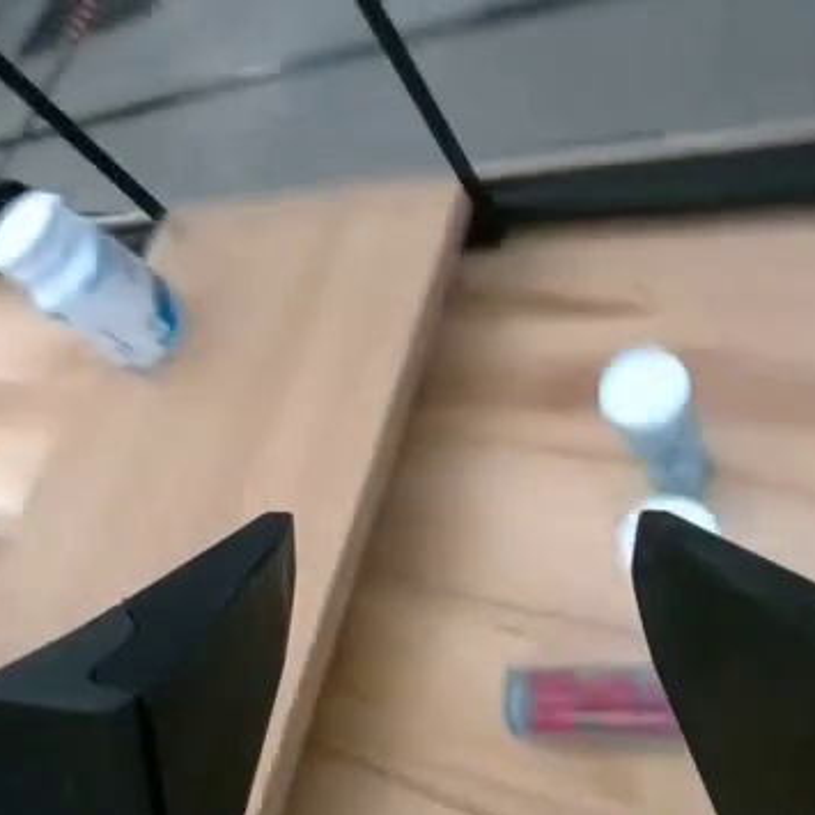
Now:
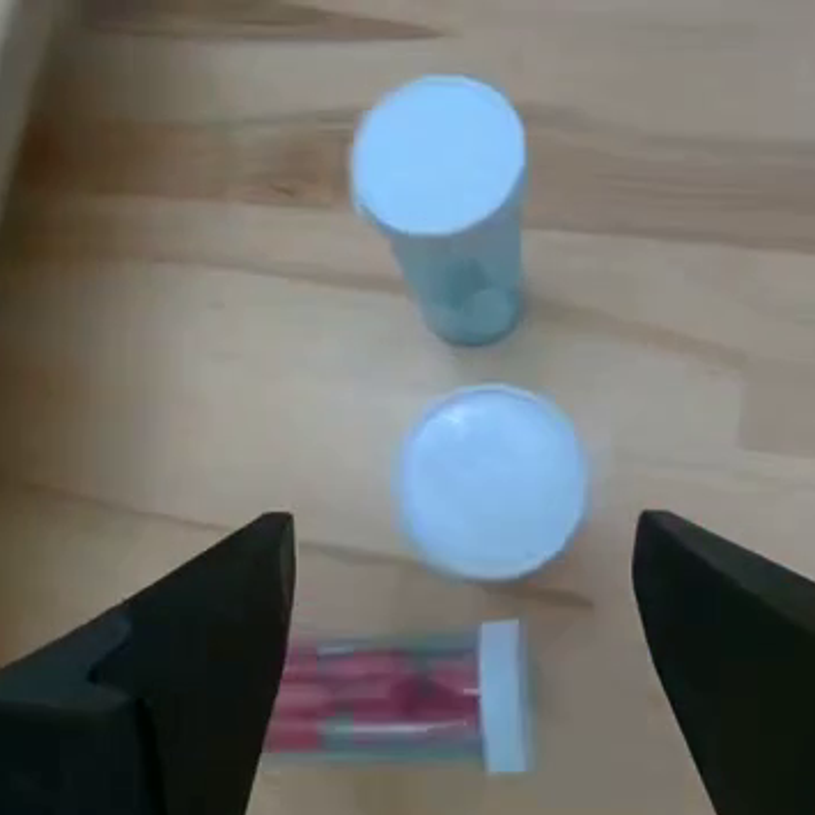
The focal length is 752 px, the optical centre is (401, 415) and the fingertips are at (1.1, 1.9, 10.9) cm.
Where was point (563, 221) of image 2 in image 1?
[740, 421]
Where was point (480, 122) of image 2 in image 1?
[665, 373]
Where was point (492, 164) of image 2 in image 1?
[673, 392]
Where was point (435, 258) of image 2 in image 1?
[651, 443]
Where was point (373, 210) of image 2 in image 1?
[610, 415]
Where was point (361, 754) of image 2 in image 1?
[602, 735]
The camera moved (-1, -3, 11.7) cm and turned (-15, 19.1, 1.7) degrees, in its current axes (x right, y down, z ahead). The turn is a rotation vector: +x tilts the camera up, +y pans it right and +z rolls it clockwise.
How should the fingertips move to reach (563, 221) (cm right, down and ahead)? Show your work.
In image 1: (740, 421)
Lens distortion: small
Corrected for the turn = (740, 421) rotated by (15, -19.1, -1.7) degrees = (471, 220)
Shift in x = 471 − 563 = -92 px
Pixels from centre = 471 − 401 = 70 px
Depth = (focal length × move right − pixels from centre × move ahead) / shift = (752 × (-1) − 70 × 11.7) / (-92) = (-752 − 819) / (-92) = -1571 / (-92) = 17.1 cm
Right of the camera = (x − centre x) × depth / focal length = (563 − 401) × 17.1 / 752 = 3.7 cm
Down from the camera = (y − centre y) × depth / focal length = (221 − 415) × 17.1 / 752 = -4.4 cm
Offset = (right, down, depth) − fingertips = (3.7, -4.4, 17.1) − (1.1, 1.9, 10.9) = (2.6, -6.3, 6.2) cm
Between the fingers? no
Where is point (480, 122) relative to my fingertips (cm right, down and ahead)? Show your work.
In image 1: (665, 373)
Lens distortion: small
Corrected for the turn = (665, 373) rotated by (15, -19.1, -1.7) degrees = (405, 170)
Shift in x = 405 − 480 = -75 px
Pixels from centre = 405 − 401 = 4 px
Depth = (focal length × move right − pixels from centre × move ahead) / shift = (752 × (-1) − 4 × 11.7) / (-75) = (-752 − 46.8) / (-75) = -798.8 / (-75) = 10.7 cm
Right of the camera = (x − centre x) × depth / focal length = (480 − 401) × 10.7 / 752 = 1.1 cm
Down from the camera = (y − centre y) × depth / focal length = (122 − 415) × 10.7 / 752 = -4.2 cm
Offset = (right, down, depth) − fingertips = (1.1, -4.2, 10.7) − (1.1, 1.9, 10.9) = (0.0, -6.1, -0.2) cm
Between the fingers? no
